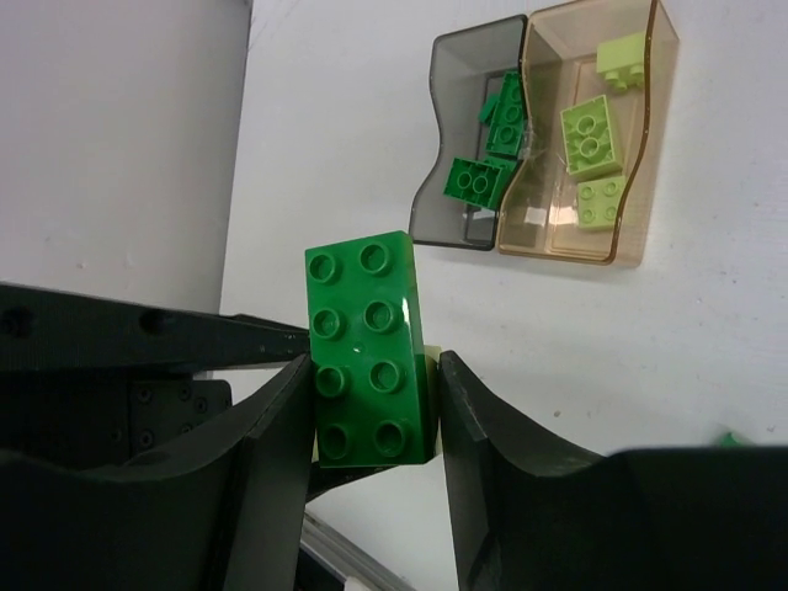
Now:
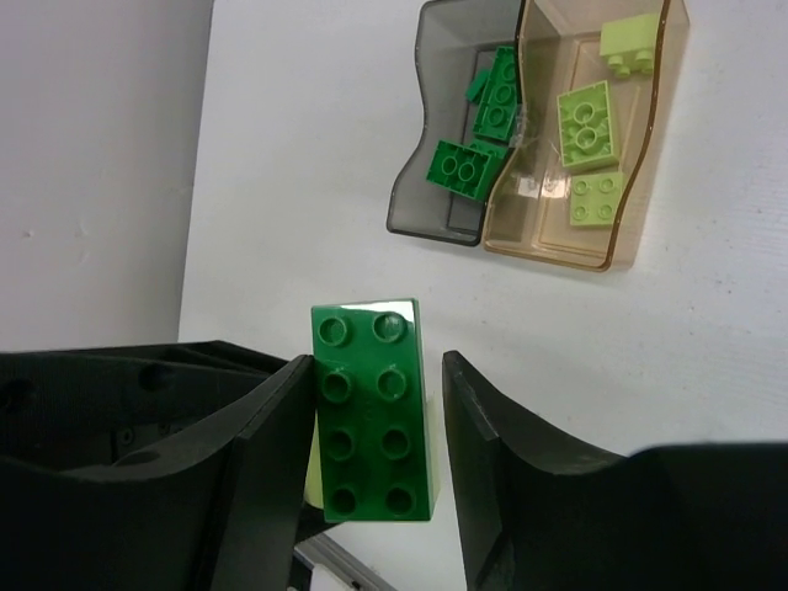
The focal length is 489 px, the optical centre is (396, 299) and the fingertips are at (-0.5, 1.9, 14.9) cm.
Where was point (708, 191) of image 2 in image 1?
[707, 189]
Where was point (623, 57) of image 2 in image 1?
[619, 72]
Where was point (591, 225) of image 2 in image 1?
[599, 227]
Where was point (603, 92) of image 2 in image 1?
[603, 105]
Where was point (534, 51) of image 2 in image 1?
[539, 74]
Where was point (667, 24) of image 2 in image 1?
[654, 40]
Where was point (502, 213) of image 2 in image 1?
[515, 220]
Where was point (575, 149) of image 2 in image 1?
[580, 158]
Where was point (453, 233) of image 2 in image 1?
[471, 242]
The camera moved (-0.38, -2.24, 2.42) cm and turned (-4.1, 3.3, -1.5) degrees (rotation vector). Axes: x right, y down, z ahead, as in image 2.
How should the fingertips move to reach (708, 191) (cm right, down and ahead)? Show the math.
In image 1: (707, 189)
Lens distortion: small
Without the rotation = (707, 189) rotated by (4.1, -3.3, 1.5) degrees = (677, 164)
Disparity in x = 677 - 708 = -31 px
Pixels from centre = 677 - 396 = 281 px
Depth = (focal length × move right - pixels from centre × move ahead) / disparity = (489 × (-0.38) - 281 × 2.42) / (-31) = (-185.82 - 680.02) / (-31) = -865.84 / (-31) = 27.9 cm
Right of the camera ≈ 18.1 cm
Down from the camera ≈ -6.2 cm
From the fingertips = (right, down, depth) - fingertips = (18.1, -6.2, 27.9) - (-0.5, 1.9, 14.9) = (18.6, -8.1, 13.0) cm
Is that point where the fingertips would close? no
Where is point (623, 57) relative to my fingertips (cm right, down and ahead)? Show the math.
In image 1: (619, 72)
Lens distortion: small
Without the rotation = (619, 72) rotated by (4.1, -3.3, 1.5) degrees = (599, 40)
Disparity in x = 599 - 623 = -24 px
Pixels from centre = 599 - 396 = 203 px
Depth = (focal length × move right - pixels from centre × move ahead) / disparity = (489 × (-0.38) - 203 × 2.42) / (-24) = (-185.82 - 491.26) / (-24) = -677.08 / (-24) = 28.2 cm
Right of the camera ≈ 13.3 cm
Down from the camera ≈ -14.2 cm
From the fingertips = (right, down, depth) - fingertips = (13.3, -14.2, 28.2) - (-0.5, 1.9, 14.9) = (13.8, -16.1, 13.3) cm
Is that point where the fingertips would close? no
